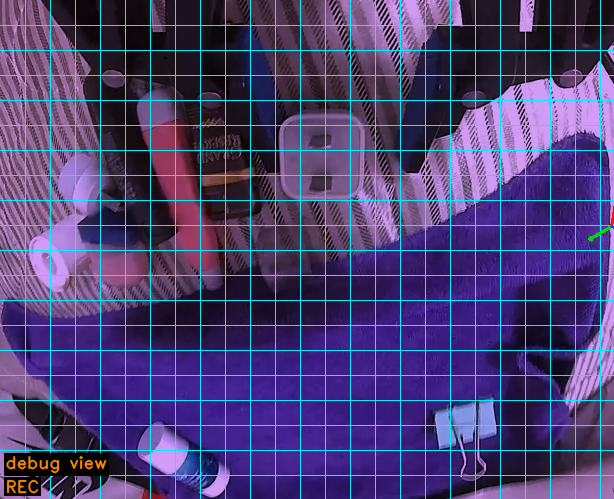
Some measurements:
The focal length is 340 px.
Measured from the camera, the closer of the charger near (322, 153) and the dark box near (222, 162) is the charger.
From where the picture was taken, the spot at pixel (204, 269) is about 142 mm away.
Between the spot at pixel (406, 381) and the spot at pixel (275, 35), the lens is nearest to the spot at pixel (275, 35).
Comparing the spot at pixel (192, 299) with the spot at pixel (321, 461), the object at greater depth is the spot at pixel (321, 461).
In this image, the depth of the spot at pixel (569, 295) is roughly 112 mm.
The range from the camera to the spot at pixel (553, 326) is 126 mm.
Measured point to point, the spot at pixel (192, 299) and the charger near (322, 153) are 97 mm apart.
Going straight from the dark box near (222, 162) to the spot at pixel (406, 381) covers 150 mm.
